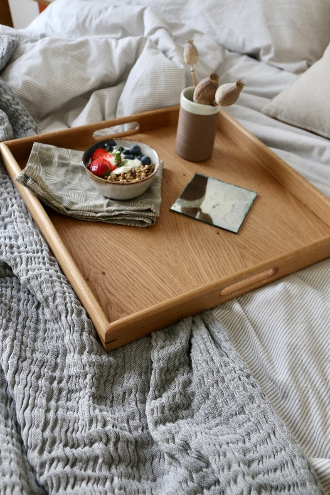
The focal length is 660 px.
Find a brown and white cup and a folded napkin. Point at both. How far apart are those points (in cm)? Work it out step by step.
Brown and white cup: at (195, 127), depth ≈ 108.2 cm
Folded napkin: at (80, 192), depth ≈ 102.7 cm
Gap across the image ≈ 21.3 cm
Depth gap = 108.2 - 102.7 = 5.5 cm
Distance = √(gap across the image² + depth gap²) = √(21.3² + 5.5²) = 22.0 cm
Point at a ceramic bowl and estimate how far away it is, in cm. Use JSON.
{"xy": [119, 186], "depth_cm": 99.2}
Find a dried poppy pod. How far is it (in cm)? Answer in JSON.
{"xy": [191, 57], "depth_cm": 108.2}
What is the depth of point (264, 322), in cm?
90.6
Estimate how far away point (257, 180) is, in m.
1.10
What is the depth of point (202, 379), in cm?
84.5
